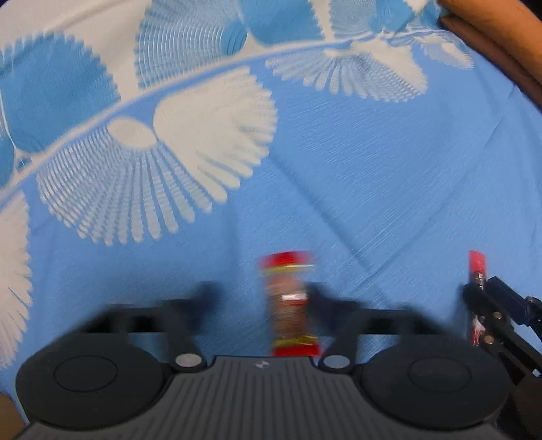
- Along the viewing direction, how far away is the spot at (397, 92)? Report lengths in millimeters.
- 249 mm.
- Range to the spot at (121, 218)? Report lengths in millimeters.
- 182 mm.
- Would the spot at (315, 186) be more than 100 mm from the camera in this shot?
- Yes.
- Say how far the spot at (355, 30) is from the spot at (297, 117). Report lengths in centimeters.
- 27.0 cm.
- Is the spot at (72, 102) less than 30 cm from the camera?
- Yes.
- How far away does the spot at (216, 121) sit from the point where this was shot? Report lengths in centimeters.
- 22.5 cm.
